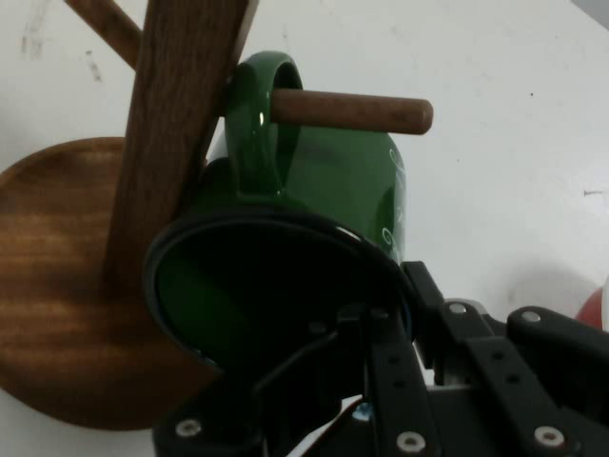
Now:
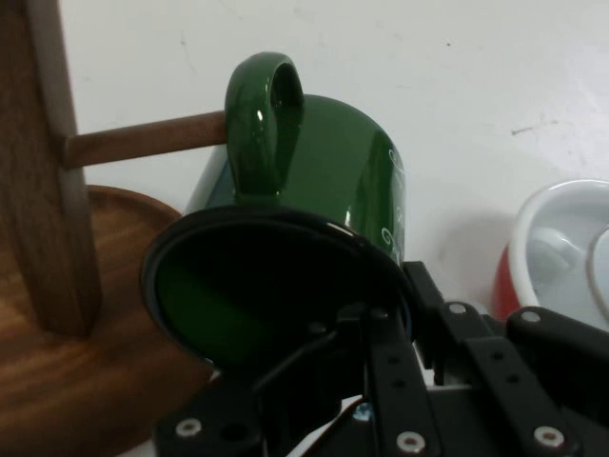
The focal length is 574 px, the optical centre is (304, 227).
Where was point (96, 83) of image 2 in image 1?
hidden
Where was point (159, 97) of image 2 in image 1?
hidden
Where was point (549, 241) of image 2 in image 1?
out of view
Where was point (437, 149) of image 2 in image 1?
[513, 192]
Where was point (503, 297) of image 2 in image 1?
hidden
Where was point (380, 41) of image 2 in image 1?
[468, 76]
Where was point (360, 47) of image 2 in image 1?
[449, 77]
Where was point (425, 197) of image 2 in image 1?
[499, 238]
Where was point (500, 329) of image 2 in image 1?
on the gripper
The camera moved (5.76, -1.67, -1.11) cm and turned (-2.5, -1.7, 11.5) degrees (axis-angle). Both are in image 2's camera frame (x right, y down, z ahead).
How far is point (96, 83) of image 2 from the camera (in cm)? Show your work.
Same point in image 1: hidden, so can't triangulate
Depth by eye ≈ 38.4 cm
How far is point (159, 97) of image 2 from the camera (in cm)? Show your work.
Same point in image 1: hidden, so can't triangulate
Depth by eye ≈ 39.1 cm
